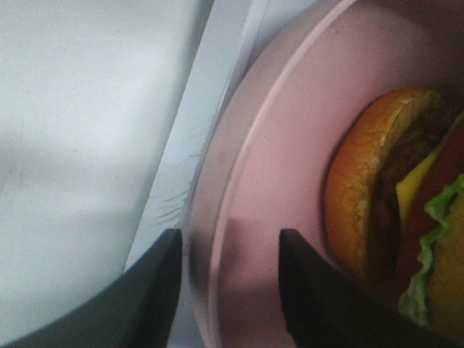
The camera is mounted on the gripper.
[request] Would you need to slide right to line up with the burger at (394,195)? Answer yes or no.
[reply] Yes
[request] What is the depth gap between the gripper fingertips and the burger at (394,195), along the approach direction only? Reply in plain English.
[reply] Close to 6.7 cm.
